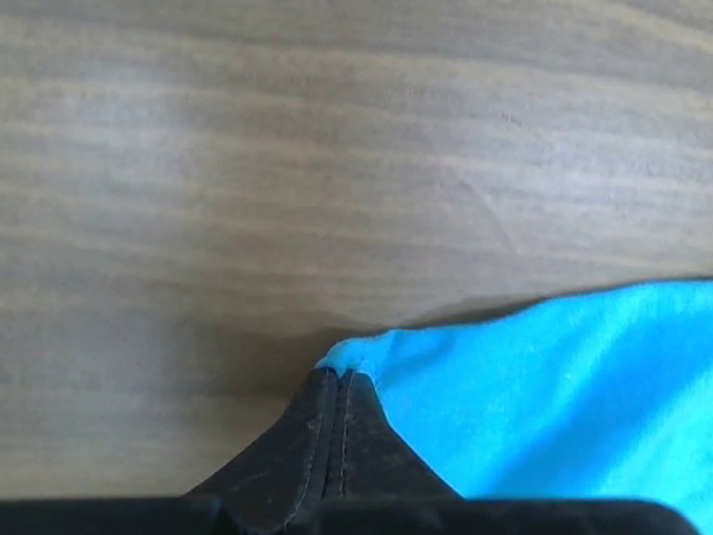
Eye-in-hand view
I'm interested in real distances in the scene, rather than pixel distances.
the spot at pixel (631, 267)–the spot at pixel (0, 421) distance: 15.7 cm
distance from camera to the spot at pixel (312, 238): 14.6 cm
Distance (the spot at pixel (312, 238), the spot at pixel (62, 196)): 5.4 cm
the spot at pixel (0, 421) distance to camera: 14.4 cm
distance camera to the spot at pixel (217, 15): 13.2 cm
